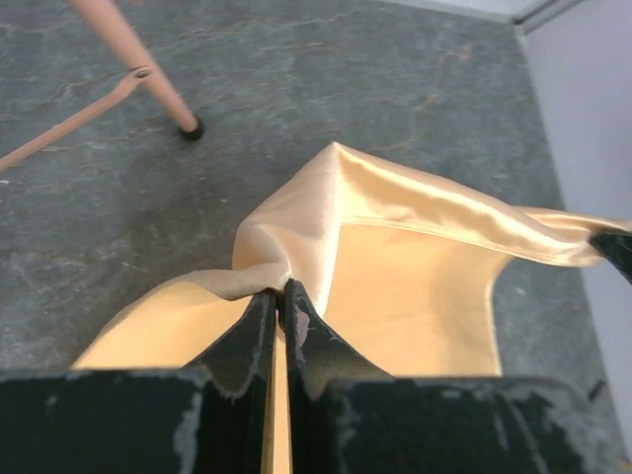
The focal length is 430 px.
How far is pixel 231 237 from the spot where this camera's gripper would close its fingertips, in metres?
0.223

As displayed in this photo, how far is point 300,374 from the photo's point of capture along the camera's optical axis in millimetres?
72

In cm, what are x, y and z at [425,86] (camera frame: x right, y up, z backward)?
(13.1, 18.2, -52.6)

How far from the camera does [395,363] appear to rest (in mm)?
435

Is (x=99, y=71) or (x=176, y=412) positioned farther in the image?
(x=99, y=71)

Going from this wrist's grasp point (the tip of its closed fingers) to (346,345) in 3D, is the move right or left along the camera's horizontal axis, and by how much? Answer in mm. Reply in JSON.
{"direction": "right", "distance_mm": 19}

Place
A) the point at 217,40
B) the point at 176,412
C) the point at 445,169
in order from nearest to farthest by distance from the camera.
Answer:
the point at 176,412
the point at 217,40
the point at 445,169

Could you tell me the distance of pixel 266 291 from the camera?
0.133 meters

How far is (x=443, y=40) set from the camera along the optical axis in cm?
56.0

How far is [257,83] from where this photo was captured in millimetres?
401

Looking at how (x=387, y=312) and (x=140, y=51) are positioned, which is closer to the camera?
(x=140, y=51)

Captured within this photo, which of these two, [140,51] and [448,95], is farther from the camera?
[448,95]

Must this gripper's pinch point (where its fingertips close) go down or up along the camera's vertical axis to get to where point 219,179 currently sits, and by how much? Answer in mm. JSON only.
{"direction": "up", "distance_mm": 69}

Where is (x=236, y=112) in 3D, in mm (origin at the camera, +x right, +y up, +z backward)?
(-73, 114, -385)

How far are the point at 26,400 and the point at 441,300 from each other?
1.583 ft

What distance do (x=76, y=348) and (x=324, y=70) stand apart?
347 millimetres

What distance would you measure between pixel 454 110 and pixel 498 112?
88 mm

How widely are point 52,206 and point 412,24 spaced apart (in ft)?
1.501

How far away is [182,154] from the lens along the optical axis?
35.2cm

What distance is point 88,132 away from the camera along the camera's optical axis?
31.5 centimetres

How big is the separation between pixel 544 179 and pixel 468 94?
0.174 metres

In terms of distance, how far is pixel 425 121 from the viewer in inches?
20.26

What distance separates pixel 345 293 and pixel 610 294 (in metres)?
0.448

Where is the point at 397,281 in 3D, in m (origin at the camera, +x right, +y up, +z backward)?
(0.084, -0.047, -0.452)

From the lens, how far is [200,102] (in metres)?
0.369

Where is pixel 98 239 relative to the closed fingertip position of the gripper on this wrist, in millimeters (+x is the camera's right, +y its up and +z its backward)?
(-150, 17, -158)

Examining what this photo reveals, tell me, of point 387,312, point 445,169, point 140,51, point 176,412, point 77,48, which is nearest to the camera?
point 176,412
